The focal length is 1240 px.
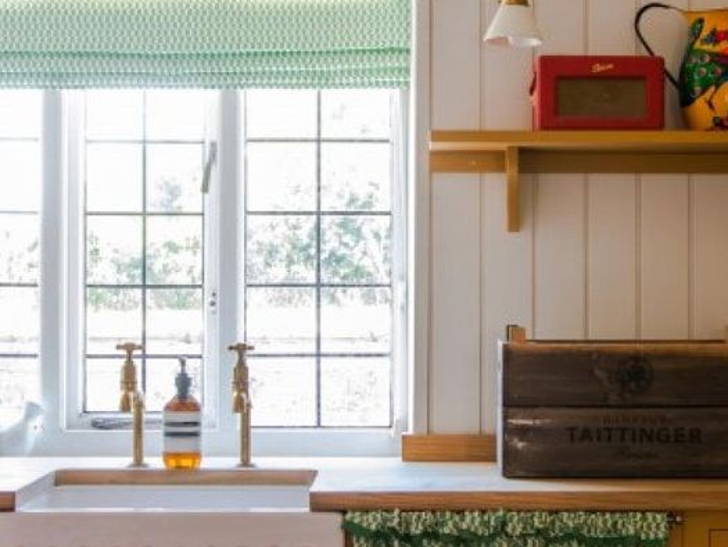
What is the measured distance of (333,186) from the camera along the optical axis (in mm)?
2914

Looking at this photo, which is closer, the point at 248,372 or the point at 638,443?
the point at 638,443

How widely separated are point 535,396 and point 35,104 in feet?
4.62

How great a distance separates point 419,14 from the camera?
105 inches

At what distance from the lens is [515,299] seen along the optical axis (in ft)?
8.70

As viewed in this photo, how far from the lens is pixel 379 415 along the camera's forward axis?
2902 mm

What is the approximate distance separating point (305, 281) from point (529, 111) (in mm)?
667

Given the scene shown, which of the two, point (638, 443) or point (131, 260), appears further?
point (131, 260)

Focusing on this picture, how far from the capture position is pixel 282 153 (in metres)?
2.92

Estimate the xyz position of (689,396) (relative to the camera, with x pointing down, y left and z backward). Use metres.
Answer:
(0.24, -0.63, -2.34)

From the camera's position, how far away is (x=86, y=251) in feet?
9.73

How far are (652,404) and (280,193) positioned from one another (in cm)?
104

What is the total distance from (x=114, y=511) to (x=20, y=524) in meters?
0.17

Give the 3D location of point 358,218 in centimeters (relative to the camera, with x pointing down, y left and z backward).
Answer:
(-13, 1, -290)

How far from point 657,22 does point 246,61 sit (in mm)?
919

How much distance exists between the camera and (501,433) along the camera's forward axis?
2403 millimetres

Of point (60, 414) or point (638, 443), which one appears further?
point (60, 414)

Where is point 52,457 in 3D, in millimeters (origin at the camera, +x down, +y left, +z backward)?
(421, 710, -2900)

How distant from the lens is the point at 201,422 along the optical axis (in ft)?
9.11

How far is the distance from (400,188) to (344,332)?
0.36 meters

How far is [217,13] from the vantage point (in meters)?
2.84
